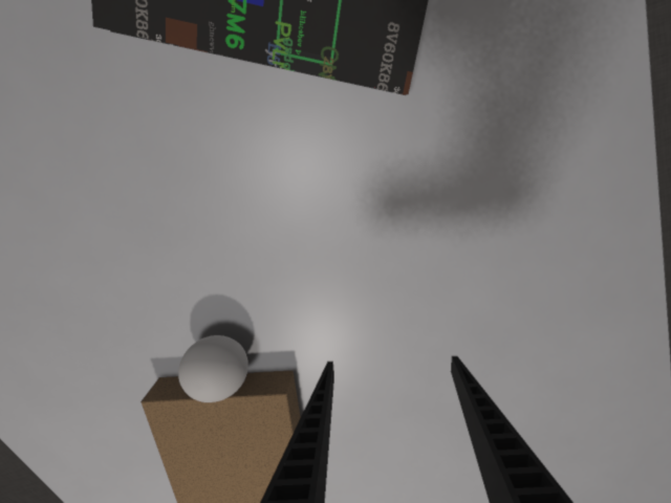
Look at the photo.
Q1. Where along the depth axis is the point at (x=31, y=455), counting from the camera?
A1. about 438 mm

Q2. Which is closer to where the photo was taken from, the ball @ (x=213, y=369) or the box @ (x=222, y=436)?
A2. the ball

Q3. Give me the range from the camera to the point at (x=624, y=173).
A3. about 277 mm

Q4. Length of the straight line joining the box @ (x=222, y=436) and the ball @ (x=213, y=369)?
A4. about 94 mm

